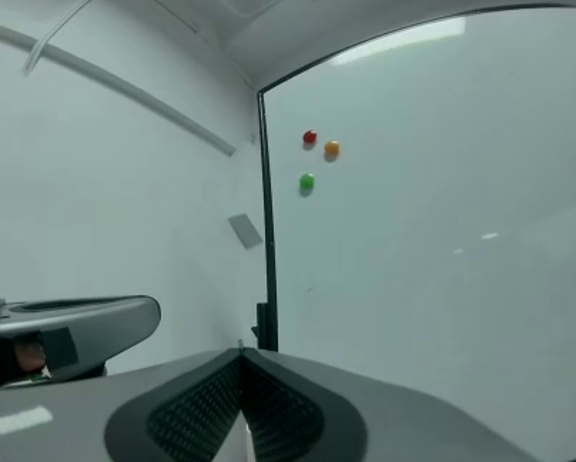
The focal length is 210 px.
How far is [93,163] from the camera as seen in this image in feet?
2.072

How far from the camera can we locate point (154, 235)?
0.812 m

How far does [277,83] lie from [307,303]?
55.5cm

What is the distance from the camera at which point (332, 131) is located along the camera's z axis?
416 mm

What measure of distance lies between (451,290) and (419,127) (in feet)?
0.865

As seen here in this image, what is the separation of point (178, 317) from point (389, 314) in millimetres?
844

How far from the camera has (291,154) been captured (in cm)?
45.1

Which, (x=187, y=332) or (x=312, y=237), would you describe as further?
(x=187, y=332)

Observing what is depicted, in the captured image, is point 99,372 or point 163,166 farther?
point 163,166

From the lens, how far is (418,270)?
293 mm

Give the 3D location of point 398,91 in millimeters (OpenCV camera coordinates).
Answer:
(218, -265, 366)

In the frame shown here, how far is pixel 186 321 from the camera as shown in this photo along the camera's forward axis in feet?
2.742

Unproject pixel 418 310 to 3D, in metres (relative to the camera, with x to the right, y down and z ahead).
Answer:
(0.188, 0.108, 0.279)

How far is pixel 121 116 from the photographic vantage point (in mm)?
768

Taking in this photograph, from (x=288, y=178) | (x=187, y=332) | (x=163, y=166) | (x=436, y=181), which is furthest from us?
(x=163, y=166)

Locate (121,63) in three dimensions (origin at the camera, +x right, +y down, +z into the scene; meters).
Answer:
(-0.786, -0.871, 0.736)

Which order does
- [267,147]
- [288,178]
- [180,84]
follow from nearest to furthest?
[288,178]
[267,147]
[180,84]

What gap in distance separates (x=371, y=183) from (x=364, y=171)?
25mm

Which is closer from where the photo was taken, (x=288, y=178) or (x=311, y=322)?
(x=311, y=322)

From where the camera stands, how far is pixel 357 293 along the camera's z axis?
1.068 ft

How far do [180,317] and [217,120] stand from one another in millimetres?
1193

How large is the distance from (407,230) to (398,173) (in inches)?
3.74

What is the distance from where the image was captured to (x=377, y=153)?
0.363 metres
